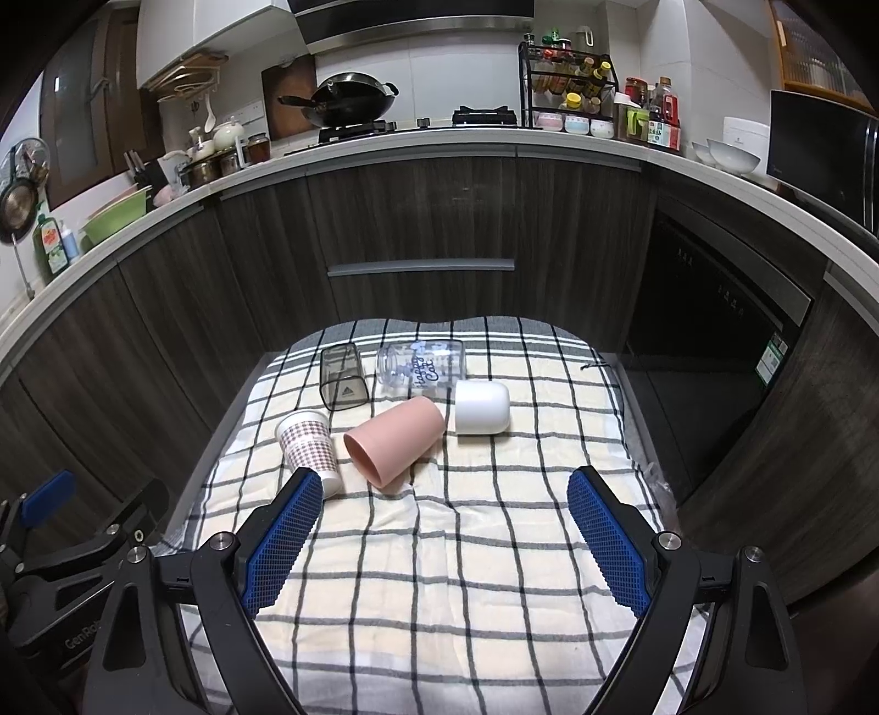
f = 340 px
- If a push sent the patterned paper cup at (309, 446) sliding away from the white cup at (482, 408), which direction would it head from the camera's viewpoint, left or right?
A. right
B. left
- B.
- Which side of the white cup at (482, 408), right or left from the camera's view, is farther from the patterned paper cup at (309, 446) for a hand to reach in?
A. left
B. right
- B.
